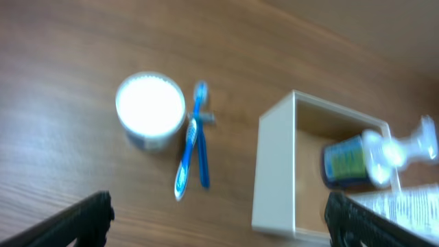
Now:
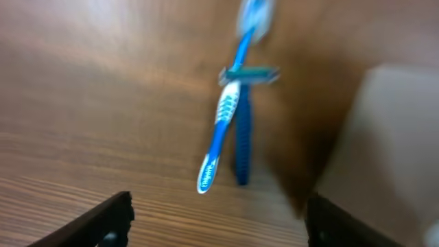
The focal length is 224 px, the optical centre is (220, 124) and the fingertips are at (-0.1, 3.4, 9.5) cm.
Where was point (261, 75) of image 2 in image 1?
[208, 116]
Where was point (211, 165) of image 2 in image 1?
[184, 171]
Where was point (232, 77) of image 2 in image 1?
[193, 116]
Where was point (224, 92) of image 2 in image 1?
[190, 124]
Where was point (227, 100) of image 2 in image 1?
[191, 129]
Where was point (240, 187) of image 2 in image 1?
[204, 191]
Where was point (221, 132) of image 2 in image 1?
[189, 147]
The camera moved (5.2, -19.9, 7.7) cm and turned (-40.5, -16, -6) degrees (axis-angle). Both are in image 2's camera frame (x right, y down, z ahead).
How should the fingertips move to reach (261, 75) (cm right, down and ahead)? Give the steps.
Match in image 1: (208, 116)
Lens distortion: small
Without the rotation = (208, 116) rotated by (40.5, 16, 6) degrees = (294, -84)
Parallax in y = -84 - 75 = -159 px
Pixels from centre = -84 - 124 = -208 px
Depth = (focal length * move down - pixels from centre * move ahead) / parallax = (224 * (-19.9) - (-208) * 7.7) / (-159) = (-4457.6 - (-1601.6)) / (-159) = -2856 / (-159) = 18.0 cm
Right of the camera = (x - centre x) * depth / focal length = (261 - 220) * 18.0 / 224 = 3.3 cm
Down from the camera = (y - centre y) * depth / focal length = (75 - 124) * 18.0 / 224 = -3.9 cm
Offset = (right, down, depth) - fingertips = (3.3, -3.9, 18.0) - (-0.1, 3.4, 9.5) = (3.4, -7.3, 8.5) cm
If I closed now, would that point be between the fingertips? no
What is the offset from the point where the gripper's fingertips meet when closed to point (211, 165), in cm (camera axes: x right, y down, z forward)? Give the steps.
Match in image 1: (184, 171)
Lens distortion: small
Without the rotation = (184, 171) rotated by (40.5, 16, 6) degrees = (253, 0)
Parallax in y = 0 - 165 = -165 px
Pixels from centre = 0 - 124 = -124 px
Depth = (focal length * move down - pixels from centre * move ahead) / parallax = (224 * (-19.9) - (-124) * 7.7) / (-165) = (-4457.6 - (-954.8)) / (-165) = -3502.8 / (-165) = 21.2 cm
Right of the camera = (x - centre x) * depth / focal length = (211 - 220) * 21.2 / 224 = -0.9 cm
Down from the camera = (y - centre y) * depth / focal length = (165 - 124) * 21.2 / 224 = 3.9 cm
Offset = (right, down, depth) - fingertips = (-0.9, 3.9, 21.2) - (-0.1, 3.4, 9.5) = (-0.8, 0.5, 11.7) cm
If I closed now, would that point be between the fingertips? no
